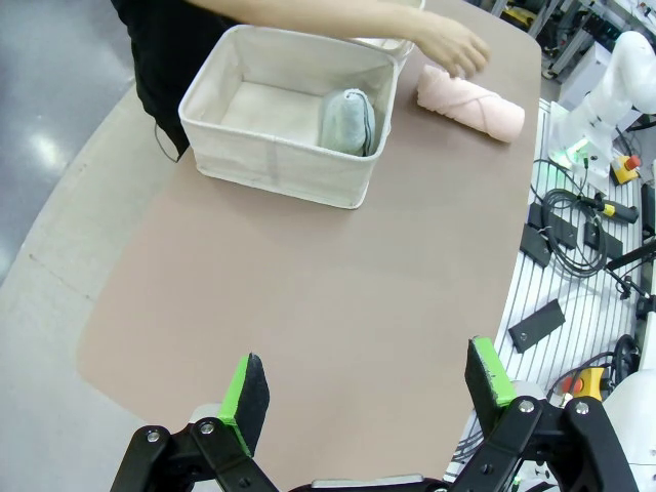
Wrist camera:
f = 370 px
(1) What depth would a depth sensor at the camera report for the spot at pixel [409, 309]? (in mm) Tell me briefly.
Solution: The spot at pixel [409, 309] sits about 547mm away.
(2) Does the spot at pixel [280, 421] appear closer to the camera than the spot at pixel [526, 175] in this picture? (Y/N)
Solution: Y.
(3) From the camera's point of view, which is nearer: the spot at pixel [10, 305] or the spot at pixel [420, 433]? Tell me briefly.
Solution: Going with the spot at pixel [420, 433].
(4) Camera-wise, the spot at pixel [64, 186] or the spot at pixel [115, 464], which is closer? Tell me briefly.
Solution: Pretty sure it's the spot at pixel [115, 464].
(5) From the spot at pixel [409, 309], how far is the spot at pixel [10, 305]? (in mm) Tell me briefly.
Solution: Best guess: 1736mm.
